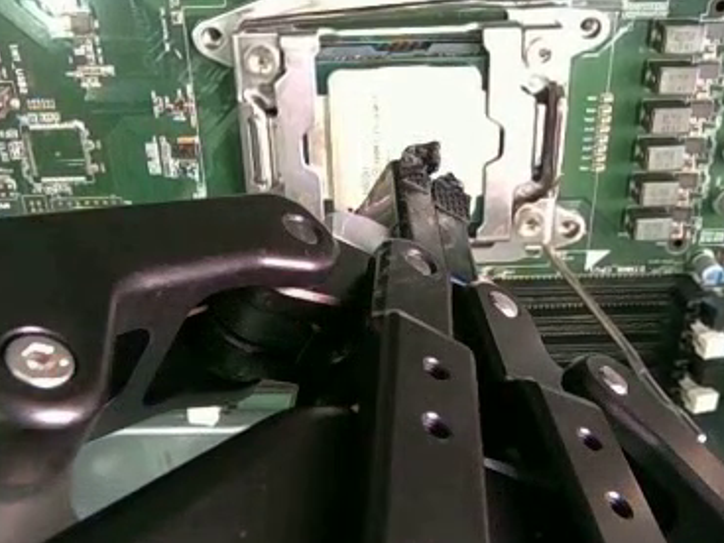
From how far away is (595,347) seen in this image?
0.779ft

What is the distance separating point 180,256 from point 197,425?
147mm

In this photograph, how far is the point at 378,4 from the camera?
0.614 ft

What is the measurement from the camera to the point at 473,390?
3.76 inches

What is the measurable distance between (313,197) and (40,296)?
13.0 cm

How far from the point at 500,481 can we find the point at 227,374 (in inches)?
1.68

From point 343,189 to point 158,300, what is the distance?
11.5 centimetres

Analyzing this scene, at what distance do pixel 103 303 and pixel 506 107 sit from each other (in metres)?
0.135

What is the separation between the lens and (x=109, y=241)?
3.64 inches

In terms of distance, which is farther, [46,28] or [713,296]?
[713,296]

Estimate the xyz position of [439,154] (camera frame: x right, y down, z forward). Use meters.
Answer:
(0.020, -0.030, 0.200)

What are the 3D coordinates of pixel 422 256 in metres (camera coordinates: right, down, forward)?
(0.010, -0.003, 0.136)

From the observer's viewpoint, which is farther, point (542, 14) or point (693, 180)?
point (693, 180)

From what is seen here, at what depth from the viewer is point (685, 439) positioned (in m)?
0.112

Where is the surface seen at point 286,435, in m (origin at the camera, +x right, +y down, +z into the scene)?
(-0.008, 0.018, 0.085)

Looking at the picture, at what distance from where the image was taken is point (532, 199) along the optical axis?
21.1cm

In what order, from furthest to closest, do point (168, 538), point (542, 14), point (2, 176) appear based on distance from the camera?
1. point (2, 176)
2. point (542, 14)
3. point (168, 538)

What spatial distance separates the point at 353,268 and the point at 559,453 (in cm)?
4.5

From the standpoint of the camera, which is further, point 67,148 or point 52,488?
point 67,148

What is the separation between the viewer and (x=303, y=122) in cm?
19.6

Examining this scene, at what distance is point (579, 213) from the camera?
217mm

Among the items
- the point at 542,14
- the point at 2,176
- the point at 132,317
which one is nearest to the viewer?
the point at 132,317

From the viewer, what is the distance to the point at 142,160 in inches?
8.23
